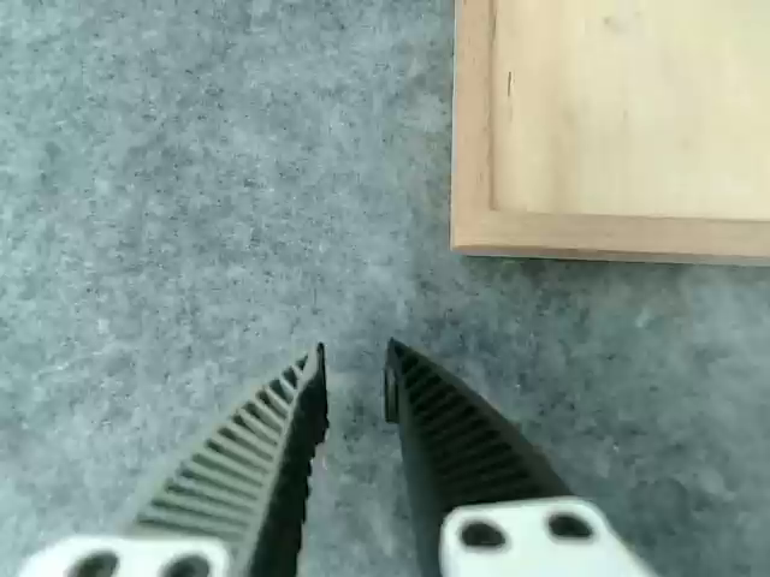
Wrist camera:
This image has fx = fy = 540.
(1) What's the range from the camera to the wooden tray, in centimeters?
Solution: 16.0 cm
